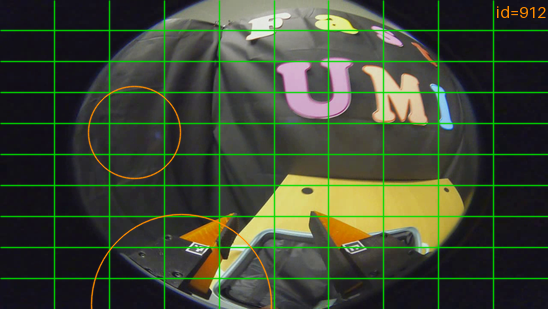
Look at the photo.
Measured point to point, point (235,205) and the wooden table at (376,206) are 79.2 cm apart.
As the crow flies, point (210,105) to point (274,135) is 40.3 cm.
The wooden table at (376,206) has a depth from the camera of 37.4 cm.
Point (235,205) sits 81.9 cm from the camera.
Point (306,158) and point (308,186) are 14.4 cm apart.
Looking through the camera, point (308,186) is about 59.2 cm away.
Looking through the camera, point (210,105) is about 64.8 cm away.
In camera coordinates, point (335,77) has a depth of 41.3 cm.
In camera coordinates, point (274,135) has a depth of 64.0 cm.
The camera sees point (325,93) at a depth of 46.6 cm.
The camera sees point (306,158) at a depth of 62.6 cm.
